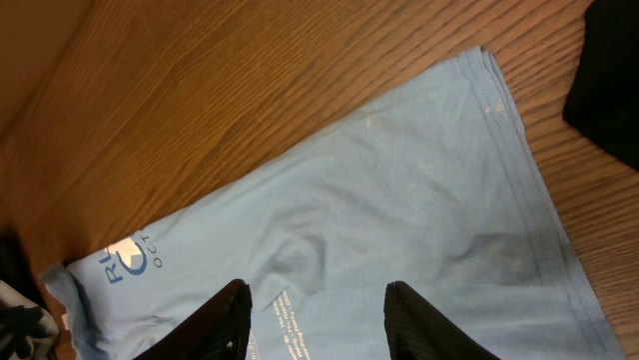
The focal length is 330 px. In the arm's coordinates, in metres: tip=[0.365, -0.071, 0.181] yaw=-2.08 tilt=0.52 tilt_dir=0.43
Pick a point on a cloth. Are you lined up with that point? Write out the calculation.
Cloth: pixel (404, 198)
Where the gripper would land: (415, 195)
Error right in the picture ~ -0.008 m
Error up in the picture ~ -0.004 m
Picture right, in the arm's axes = (cos(yaw), sin(yaw)) = (cos(-2.08), sin(-2.08)) = (-0.487, -0.873)
Picture up, in the arm's axes = (-sin(yaw), cos(yaw)) = (0.873, -0.487)
Move = error right * picture right + error up * picture up = -0.008 * (-0.487, -0.873) + (-0.004) * (0.873, -0.487) = (0.000, 0.009) m
Target = tip + move = (0.365, -0.071) + (0.000, 0.009) = (0.365, -0.062) m
Length of the move = sqrt(0.000**2 + 0.009**2) = 0.009 m
Lined up (within 0.02 m)? 0.009 < 0.02, so yes
